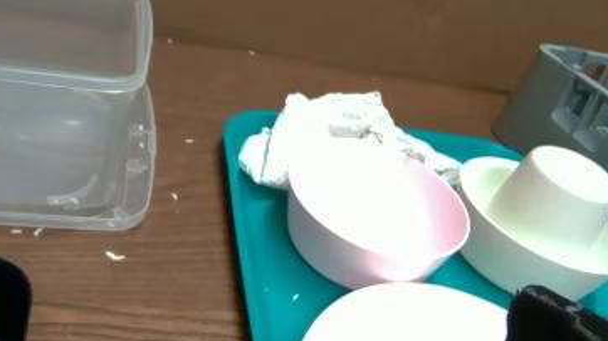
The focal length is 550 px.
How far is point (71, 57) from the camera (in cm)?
46.0
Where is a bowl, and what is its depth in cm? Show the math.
Position in the image: (377, 219)
Edges: (288, 214), (466, 214)
Apparent size = 466 − 288 = 178 px
True size ≈ 11.5 cm
Distance = focal length × true size ÷ apparent size = 550 × 11.5 ÷ 178 = 35.5 cm
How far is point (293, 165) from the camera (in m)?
0.35
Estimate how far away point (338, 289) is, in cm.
33.5
